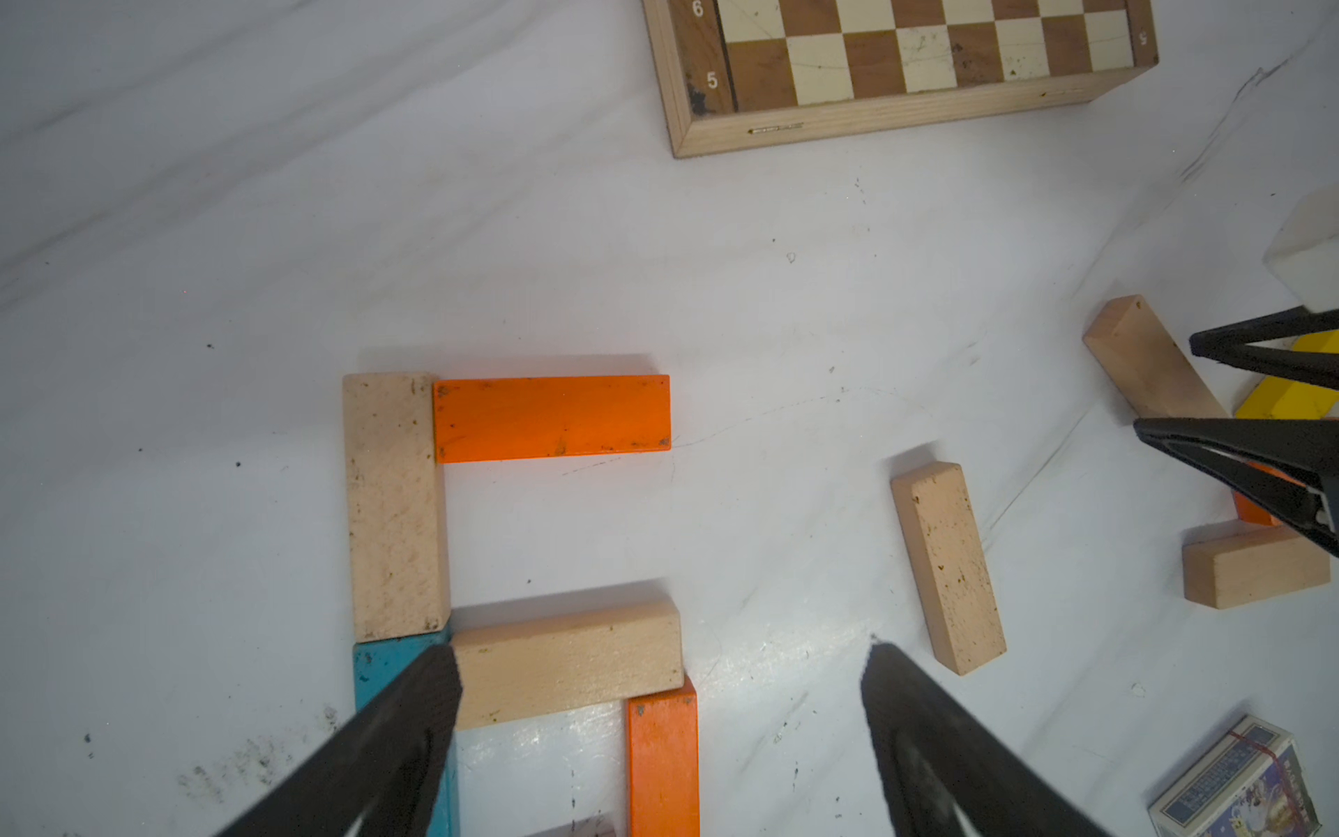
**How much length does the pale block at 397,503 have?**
88 millimetres.

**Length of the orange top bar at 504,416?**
88 millimetres.

